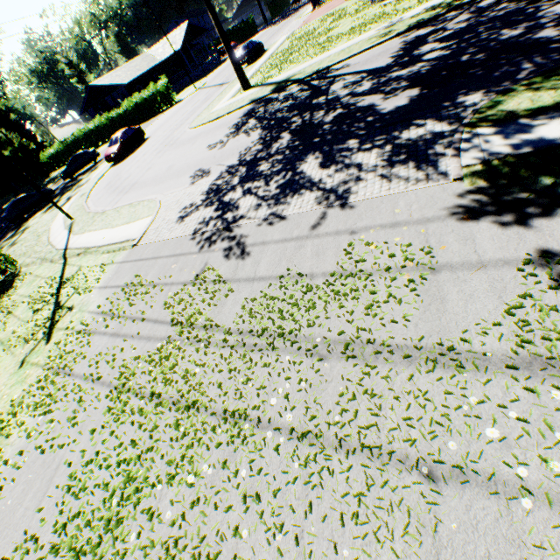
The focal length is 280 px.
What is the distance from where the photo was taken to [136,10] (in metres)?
76.8

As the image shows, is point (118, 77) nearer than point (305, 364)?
No

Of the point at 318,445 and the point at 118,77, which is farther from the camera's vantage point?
the point at 118,77

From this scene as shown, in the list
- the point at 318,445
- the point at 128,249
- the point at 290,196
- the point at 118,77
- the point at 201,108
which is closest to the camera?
the point at 318,445

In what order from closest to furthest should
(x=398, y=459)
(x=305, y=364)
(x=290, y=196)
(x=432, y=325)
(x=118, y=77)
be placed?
(x=398, y=459) < (x=432, y=325) < (x=305, y=364) < (x=290, y=196) < (x=118, y=77)

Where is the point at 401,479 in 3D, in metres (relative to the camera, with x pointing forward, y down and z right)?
(2.88, 2.06, 1.25)

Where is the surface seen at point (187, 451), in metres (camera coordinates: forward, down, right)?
(4.07, 2.50, -1.34)

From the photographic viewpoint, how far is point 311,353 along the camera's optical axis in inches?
166

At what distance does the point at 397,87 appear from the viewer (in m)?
9.27

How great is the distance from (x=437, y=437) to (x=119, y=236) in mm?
12296

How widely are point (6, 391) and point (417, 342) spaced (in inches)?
399

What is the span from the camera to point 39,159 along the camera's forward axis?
171 feet

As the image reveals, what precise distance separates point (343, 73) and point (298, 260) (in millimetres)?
11886

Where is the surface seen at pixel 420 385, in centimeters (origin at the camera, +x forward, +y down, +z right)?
(336, 126, 168)

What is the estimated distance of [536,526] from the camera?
2.32 m

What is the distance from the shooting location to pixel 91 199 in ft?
64.6

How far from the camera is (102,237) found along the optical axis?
486 inches

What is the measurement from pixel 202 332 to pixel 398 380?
3.74 meters

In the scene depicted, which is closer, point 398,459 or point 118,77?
point 398,459

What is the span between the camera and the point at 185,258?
8.00 meters

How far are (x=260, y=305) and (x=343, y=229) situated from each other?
2332 mm

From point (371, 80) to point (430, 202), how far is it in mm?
8411

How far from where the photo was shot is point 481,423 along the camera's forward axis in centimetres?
289
